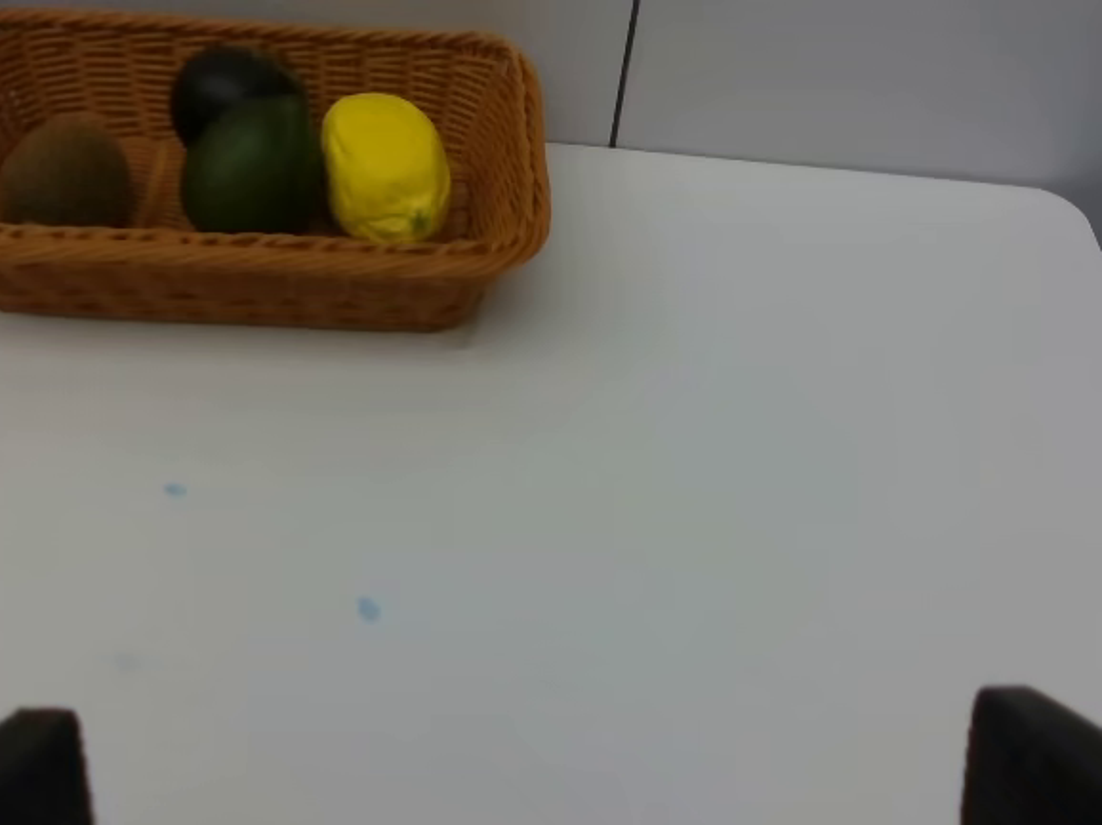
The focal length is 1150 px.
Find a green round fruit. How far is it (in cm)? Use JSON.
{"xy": [252, 172], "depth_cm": 52.4}
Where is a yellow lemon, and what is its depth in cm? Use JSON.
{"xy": [387, 166], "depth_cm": 53.9}
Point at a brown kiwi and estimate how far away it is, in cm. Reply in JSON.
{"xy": [65, 176], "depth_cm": 52.9}
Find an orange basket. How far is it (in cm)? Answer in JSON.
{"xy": [16, 67], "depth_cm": 61.3}
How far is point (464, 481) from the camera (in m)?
0.502
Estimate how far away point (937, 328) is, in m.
0.597
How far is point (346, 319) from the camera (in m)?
0.554
